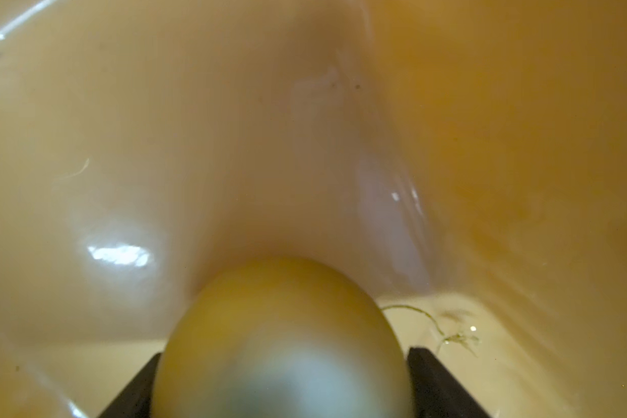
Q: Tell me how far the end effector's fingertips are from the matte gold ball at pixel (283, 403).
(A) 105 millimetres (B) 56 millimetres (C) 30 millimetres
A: C
